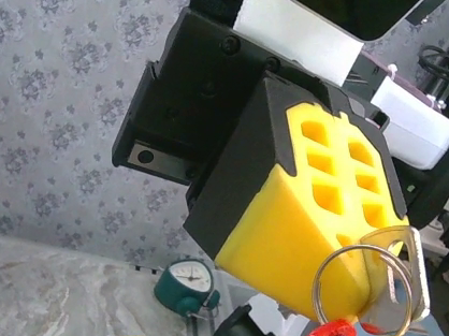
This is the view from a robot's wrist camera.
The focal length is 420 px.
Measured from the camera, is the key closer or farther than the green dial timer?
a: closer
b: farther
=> a
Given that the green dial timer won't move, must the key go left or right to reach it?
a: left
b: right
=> a
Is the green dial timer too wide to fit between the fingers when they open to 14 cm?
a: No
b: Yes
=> a
